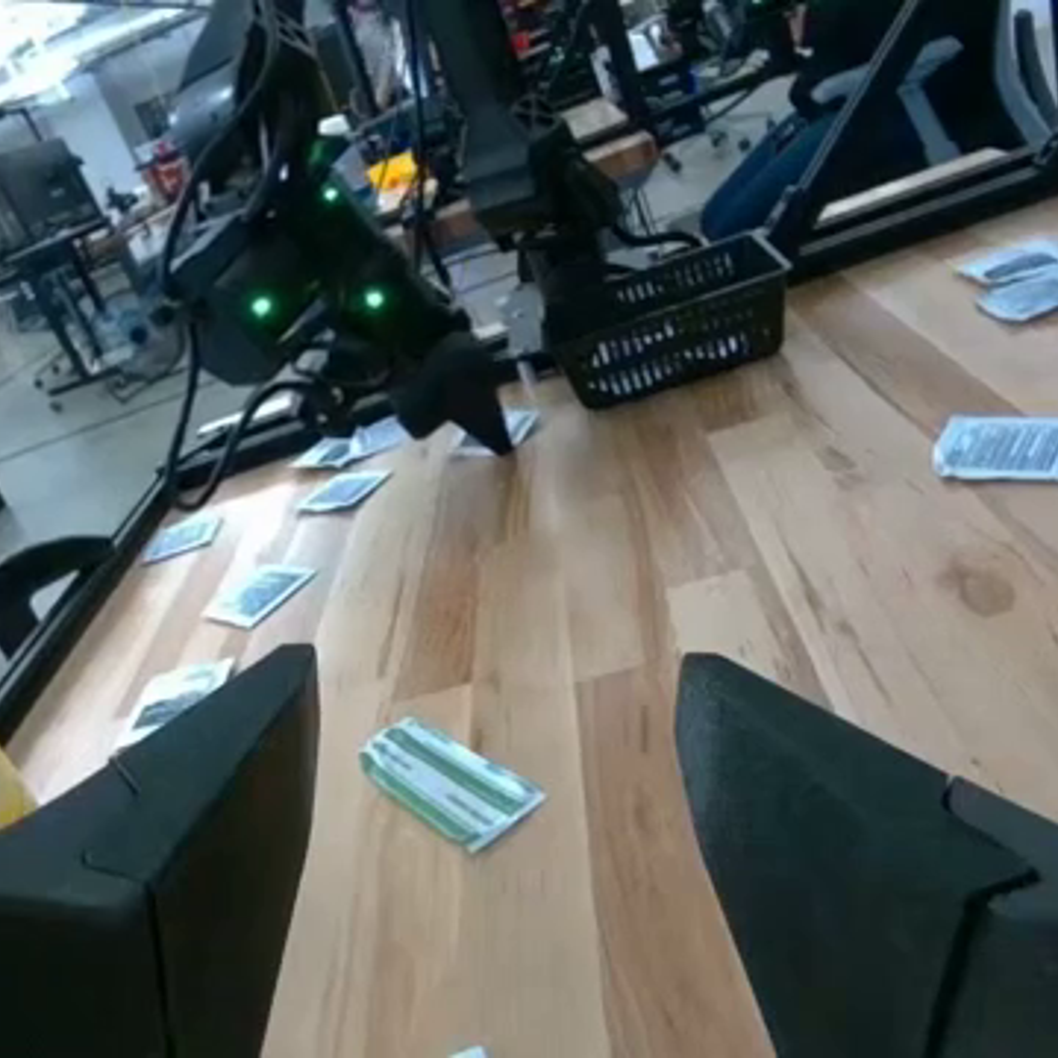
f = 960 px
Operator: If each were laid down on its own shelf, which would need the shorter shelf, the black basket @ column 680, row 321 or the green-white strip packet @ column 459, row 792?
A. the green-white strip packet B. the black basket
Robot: A.
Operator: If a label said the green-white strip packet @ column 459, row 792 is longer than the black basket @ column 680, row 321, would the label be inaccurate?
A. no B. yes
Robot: B.
